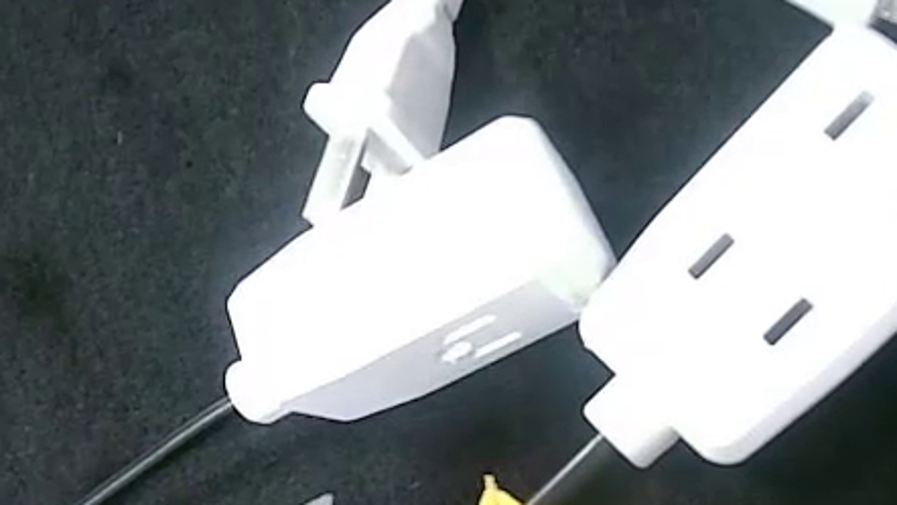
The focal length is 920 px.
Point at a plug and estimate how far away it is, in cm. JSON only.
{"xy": [380, 90], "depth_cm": 13.2}
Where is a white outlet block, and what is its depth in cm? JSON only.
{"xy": [421, 272], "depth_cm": 11.9}
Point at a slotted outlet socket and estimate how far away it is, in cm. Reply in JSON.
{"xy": [816, 272], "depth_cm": 11.0}
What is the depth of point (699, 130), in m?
0.134
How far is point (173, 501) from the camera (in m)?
0.158
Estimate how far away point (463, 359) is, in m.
0.131
